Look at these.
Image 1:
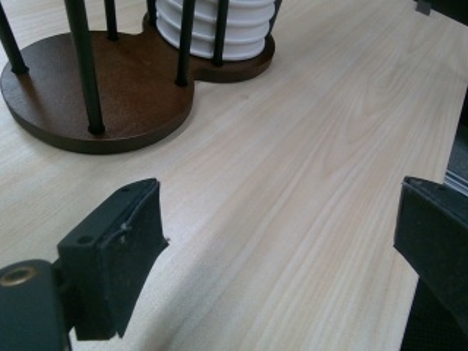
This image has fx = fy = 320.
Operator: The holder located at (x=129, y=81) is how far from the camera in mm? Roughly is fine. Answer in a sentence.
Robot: It's about 200 millimeters away.
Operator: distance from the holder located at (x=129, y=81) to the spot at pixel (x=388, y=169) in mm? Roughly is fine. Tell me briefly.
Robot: Around 182 millimeters, point to point.
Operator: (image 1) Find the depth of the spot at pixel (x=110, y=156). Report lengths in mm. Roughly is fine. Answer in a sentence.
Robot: I'd say 177 millimeters.
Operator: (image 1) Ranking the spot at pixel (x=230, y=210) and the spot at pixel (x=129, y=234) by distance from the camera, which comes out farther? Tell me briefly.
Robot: Farther: the spot at pixel (x=230, y=210)
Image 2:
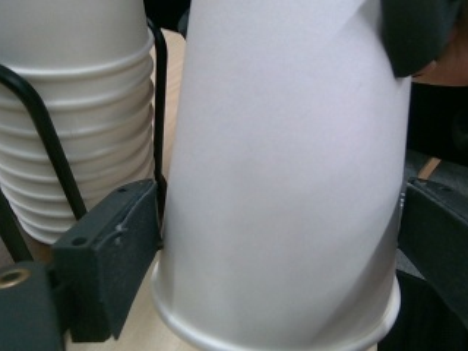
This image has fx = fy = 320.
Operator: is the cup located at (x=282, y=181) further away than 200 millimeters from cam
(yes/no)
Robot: no
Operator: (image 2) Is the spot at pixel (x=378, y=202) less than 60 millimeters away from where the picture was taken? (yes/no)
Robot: no
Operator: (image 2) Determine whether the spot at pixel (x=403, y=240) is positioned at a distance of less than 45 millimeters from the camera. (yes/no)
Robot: no
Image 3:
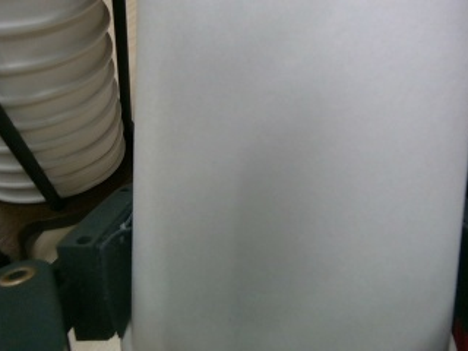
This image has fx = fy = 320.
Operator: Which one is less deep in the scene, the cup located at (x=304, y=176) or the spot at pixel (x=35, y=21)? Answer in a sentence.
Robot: The cup located at (x=304, y=176) is closer.
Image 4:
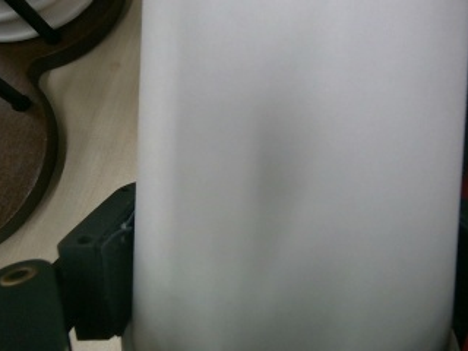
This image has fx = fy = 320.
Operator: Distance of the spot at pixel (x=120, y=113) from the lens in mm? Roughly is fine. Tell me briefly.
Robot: 169 millimeters, roughly.
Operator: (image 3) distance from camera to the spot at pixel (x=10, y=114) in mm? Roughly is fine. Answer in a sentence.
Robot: The depth is 134 millimeters.
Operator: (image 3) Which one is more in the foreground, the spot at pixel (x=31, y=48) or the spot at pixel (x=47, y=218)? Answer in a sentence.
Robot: The spot at pixel (x=31, y=48) sits closer.
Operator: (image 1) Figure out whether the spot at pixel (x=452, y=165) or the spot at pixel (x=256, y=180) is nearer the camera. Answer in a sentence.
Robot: I'd say the spot at pixel (x=256, y=180).
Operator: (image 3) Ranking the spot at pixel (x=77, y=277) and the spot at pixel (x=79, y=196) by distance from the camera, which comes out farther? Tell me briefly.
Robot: The spot at pixel (x=79, y=196), by depth.
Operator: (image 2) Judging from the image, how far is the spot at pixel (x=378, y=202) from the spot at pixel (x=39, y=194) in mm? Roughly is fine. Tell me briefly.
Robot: About 164 millimeters apart.
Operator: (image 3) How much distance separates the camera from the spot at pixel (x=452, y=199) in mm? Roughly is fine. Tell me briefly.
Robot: Maybe 58 millimeters.
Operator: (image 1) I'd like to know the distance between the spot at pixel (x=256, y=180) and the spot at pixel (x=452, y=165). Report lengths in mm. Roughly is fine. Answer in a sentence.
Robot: My estimate is 1420 millimeters.
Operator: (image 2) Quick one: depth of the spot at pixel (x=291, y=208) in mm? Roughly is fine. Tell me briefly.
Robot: Maybe 70 millimeters.
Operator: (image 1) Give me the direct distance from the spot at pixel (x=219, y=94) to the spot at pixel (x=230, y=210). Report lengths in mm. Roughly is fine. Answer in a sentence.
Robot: The distance is about 96 millimeters.
